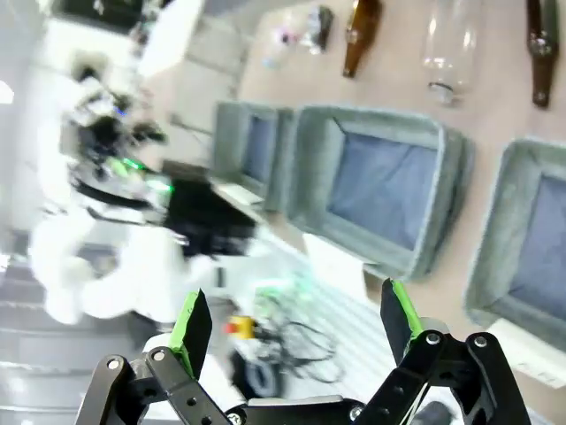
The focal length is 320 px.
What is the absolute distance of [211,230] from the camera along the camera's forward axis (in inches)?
91.98

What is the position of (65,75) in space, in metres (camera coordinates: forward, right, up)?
(3.838, -3.356, 2.195)

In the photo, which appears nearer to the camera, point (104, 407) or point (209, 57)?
point (104, 407)

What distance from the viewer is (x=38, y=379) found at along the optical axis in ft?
6.60

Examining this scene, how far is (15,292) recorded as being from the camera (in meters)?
2.73

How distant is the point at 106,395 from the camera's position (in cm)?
7.6

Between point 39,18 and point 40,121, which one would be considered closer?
point 39,18

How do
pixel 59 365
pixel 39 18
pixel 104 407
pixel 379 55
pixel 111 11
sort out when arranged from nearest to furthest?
pixel 104 407 < pixel 379 55 < pixel 59 365 < pixel 39 18 < pixel 111 11

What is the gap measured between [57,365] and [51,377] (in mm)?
174

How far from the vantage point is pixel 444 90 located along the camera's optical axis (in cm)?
44.1

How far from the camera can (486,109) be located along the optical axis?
38.7 centimetres

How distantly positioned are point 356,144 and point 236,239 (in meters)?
1.92

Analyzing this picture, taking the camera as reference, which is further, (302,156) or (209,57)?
(209,57)

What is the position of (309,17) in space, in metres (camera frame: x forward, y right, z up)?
(0.656, 0.063, 0.470)

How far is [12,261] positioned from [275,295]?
14.116ft

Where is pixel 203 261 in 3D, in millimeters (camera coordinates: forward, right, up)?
(842, -212, -116)

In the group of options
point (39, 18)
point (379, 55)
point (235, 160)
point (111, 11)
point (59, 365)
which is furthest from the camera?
point (111, 11)

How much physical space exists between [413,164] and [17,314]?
148.91 inches

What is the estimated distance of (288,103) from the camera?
2.503 ft

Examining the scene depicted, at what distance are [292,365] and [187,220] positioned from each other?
1.46 meters

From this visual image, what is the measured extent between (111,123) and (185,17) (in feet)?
5.23

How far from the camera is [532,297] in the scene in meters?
0.31

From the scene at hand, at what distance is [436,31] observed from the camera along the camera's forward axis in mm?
451
